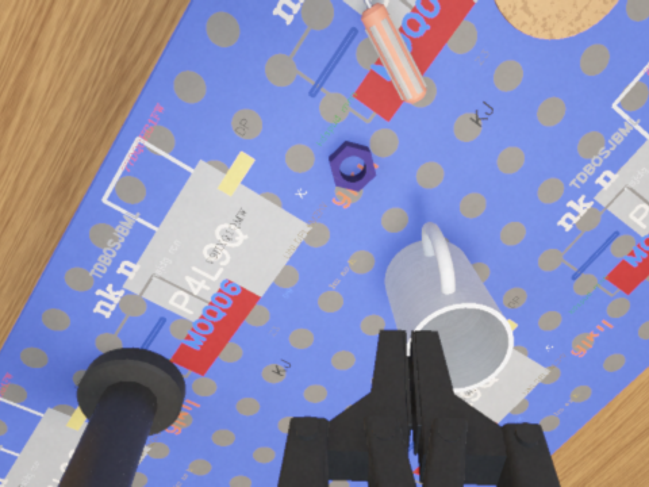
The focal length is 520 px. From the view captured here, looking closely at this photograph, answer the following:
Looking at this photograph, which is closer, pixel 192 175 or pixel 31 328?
pixel 192 175

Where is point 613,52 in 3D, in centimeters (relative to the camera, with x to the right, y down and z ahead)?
(21.5, -14.2, 37.8)

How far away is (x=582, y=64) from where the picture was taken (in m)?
0.381

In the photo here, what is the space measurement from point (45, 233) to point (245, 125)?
102.3 centimetres

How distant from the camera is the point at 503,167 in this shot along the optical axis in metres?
0.413

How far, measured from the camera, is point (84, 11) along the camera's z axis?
1038mm

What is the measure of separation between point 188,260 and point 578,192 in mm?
328

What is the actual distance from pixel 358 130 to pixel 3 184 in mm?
1068

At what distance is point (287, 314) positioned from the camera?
464 millimetres

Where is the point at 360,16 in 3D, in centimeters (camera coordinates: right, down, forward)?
(2.5, -15.7, 36.2)

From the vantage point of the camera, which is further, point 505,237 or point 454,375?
point 505,237

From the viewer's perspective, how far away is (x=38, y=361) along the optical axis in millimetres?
474

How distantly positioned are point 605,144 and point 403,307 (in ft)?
0.692

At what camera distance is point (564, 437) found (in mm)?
547

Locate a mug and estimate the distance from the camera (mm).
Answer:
(460, 329), 433 mm

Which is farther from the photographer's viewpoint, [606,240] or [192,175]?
[606,240]

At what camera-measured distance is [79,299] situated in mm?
449

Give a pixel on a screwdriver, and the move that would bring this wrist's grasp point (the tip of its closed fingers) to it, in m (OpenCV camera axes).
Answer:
(392, 52), offset (0.026, -0.156, 0.226)

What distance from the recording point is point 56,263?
433 mm

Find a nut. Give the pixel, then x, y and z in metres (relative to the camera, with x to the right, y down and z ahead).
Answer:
(358, 177), at (0.027, -0.050, 0.401)
